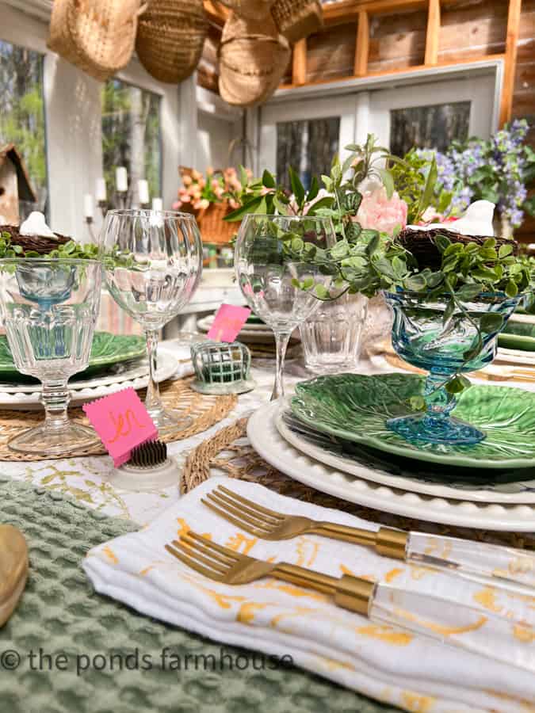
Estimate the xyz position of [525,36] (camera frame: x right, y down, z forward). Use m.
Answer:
(1.40, -1.73, 2.90)

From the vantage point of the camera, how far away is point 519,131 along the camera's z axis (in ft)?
9.12

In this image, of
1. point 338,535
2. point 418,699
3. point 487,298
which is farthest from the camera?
point 487,298

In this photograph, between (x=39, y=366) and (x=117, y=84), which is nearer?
(x=39, y=366)

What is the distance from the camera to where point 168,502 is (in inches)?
18.7

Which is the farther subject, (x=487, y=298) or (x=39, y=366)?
(x=39, y=366)

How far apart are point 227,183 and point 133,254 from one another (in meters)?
2.03

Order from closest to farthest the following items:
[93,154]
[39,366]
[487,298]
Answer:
1. [487,298]
2. [39,366]
3. [93,154]

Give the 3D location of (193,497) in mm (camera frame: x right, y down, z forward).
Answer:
(-55, 105, 397)

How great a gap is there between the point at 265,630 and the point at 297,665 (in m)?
0.02

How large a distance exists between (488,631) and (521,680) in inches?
1.2

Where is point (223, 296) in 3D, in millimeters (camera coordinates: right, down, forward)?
(-197, -270, 2426)

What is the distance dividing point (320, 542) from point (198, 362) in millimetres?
510

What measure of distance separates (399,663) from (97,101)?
2.96m

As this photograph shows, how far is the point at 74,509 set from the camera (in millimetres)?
434

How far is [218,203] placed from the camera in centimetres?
252

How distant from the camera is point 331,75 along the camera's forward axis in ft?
11.5

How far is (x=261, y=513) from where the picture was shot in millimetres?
385

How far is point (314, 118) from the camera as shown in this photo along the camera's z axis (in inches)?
144

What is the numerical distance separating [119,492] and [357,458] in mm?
218

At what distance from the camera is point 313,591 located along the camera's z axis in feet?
1.01

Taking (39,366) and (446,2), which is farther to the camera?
(446,2)

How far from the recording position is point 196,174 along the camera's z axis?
8.31 feet
